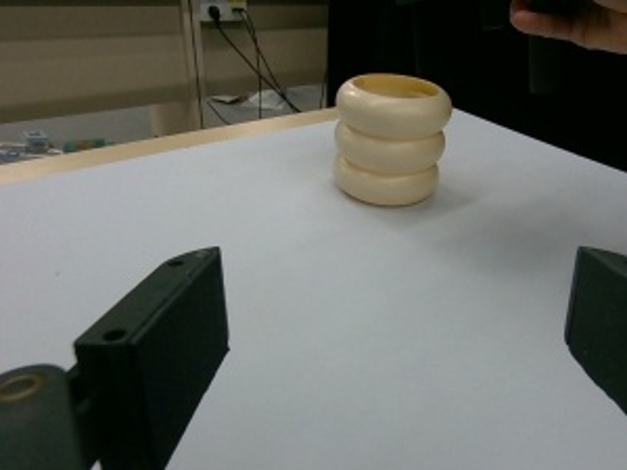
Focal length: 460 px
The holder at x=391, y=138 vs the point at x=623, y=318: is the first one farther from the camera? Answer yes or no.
yes
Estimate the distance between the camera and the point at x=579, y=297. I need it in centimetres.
9.3cm
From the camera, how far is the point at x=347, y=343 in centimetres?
27.5cm
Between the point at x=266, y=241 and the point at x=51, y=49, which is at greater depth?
the point at x=51, y=49
